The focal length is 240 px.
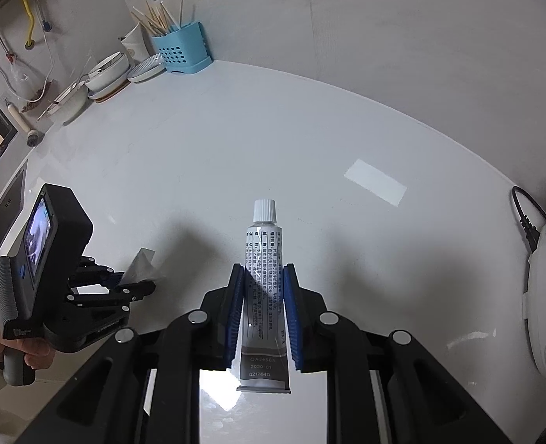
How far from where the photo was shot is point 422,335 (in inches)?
7.25

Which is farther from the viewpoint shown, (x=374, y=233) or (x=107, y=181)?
(x=107, y=181)

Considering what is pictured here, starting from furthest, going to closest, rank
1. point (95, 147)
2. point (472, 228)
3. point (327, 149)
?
1. point (95, 147)
2. point (327, 149)
3. point (472, 228)

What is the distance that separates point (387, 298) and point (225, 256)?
176 mm

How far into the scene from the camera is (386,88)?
1.020 feet

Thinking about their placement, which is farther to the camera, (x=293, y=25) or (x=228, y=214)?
(x=293, y=25)

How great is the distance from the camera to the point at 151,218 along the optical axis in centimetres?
30.2

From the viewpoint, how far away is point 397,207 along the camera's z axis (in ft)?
0.829

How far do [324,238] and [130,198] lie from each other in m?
0.294

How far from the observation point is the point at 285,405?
0.176 metres

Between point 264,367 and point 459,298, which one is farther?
point 459,298

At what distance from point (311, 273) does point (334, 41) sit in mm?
353

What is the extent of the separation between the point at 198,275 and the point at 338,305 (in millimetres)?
151

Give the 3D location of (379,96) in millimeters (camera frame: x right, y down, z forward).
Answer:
(178, -206, 332)

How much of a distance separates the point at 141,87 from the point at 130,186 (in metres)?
0.430

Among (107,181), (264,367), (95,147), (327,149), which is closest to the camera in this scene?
(264,367)

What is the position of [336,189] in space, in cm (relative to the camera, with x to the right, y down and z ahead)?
(7.6, -3.9, 27.7)

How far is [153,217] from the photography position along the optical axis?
0.303m

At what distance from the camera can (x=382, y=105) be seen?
1.112 feet

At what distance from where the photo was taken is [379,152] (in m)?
0.293

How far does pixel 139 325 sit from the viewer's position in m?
0.233

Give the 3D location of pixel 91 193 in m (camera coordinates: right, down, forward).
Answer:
(-0.346, -0.052, 0.362)

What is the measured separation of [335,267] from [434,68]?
299 millimetres
